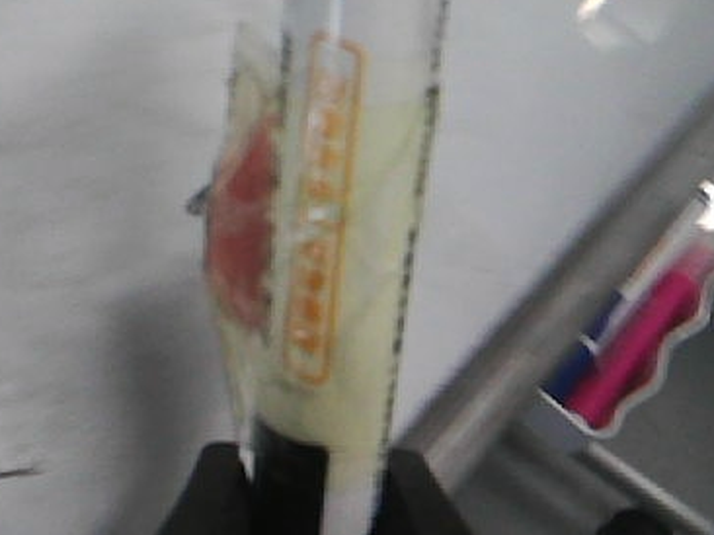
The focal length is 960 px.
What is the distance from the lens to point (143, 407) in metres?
0.160

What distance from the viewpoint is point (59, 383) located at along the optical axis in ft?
0.488

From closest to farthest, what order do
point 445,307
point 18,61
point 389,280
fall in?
point 389,280
point 18,61
point 445,307

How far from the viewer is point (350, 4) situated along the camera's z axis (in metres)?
0.101

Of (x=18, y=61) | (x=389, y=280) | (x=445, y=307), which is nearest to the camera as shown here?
(x=389, y=280)

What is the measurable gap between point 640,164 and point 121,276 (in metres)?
0.146

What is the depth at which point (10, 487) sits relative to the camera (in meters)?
0.145

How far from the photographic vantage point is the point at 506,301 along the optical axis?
219 millimetres

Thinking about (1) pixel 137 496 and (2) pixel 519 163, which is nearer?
(1) pixel 137 496

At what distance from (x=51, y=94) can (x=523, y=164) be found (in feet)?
0.364

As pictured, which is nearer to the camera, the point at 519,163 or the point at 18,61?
the point at 18,61

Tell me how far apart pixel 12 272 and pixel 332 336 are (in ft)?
0.188

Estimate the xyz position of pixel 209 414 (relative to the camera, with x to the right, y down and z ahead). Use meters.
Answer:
(-0.026, 0.026, 0.170)

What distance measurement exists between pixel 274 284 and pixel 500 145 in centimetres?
10.7

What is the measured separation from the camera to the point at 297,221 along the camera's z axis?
0.112 meters

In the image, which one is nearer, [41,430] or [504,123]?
[41,430]

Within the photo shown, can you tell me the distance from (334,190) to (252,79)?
0.055 meters

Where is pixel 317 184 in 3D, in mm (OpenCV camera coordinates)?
(-5, -9, 110)

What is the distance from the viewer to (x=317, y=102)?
10.6 centimetres

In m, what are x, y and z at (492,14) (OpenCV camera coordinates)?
(0.029, -0.054, 0.205)

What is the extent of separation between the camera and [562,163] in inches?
9.03

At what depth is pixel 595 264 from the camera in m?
0.232

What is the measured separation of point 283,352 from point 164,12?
0.073 meters
